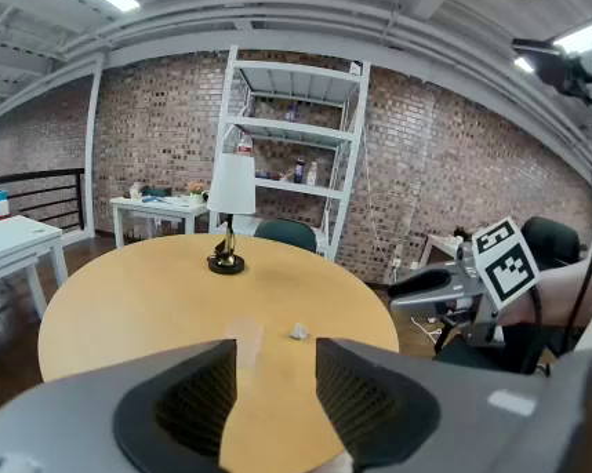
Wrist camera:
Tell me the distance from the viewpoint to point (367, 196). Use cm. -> approximately 228.3 cm
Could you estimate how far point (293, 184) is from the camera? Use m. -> approximately 1.555 m
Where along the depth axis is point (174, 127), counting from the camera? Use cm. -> approximately 204.4 cm
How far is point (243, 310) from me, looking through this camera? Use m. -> approximately 0.508 m
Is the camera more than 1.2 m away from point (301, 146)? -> yes
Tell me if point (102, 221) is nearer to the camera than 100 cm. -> no
